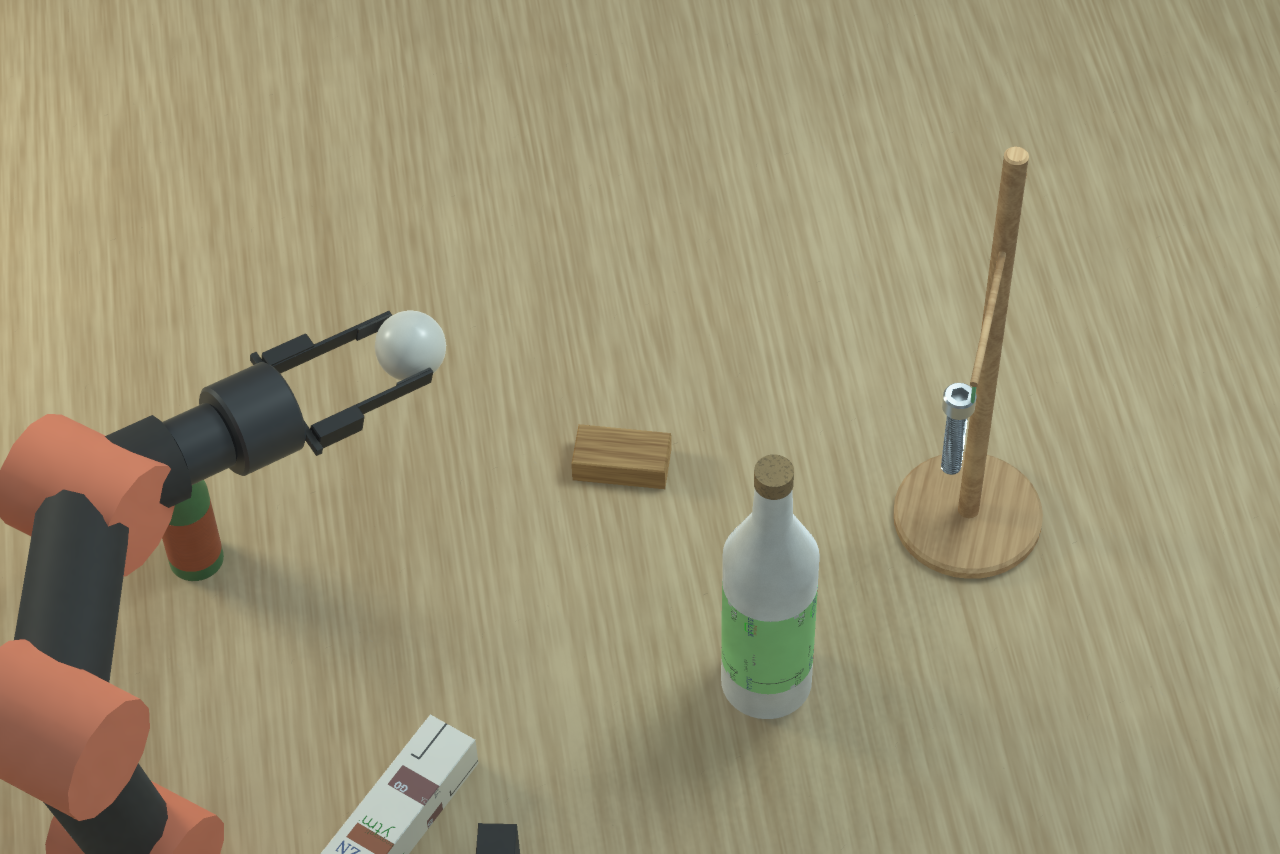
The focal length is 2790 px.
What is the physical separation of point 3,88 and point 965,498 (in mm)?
1055

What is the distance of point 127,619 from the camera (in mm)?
2383

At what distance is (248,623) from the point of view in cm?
237.8

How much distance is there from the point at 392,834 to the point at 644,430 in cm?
47.1

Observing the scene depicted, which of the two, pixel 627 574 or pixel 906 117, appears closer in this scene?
pixel 627 574

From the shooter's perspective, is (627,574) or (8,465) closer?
(8,465)

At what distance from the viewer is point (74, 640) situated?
194.9 centimetres

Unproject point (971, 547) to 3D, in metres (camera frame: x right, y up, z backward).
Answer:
(0.284, -0.103, -2.395)

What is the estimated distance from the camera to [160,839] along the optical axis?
2081 millimetres

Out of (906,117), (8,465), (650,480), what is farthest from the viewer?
(906,117)

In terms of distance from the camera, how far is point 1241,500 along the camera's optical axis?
95.90 inches

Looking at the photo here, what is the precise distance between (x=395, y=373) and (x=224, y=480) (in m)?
0.33

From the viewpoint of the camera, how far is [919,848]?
2.24m

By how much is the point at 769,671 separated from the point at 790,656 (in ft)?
0.08

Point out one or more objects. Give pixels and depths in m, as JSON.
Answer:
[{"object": "bolt", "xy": [955, 425], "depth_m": 2.105}, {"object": "ball", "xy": [409, 344], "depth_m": 2.193}]

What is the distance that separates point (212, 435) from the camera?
211.8cm

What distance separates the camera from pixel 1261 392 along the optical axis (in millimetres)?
2506

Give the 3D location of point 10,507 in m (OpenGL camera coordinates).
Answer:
(-0.469, -0.060, -2.078)
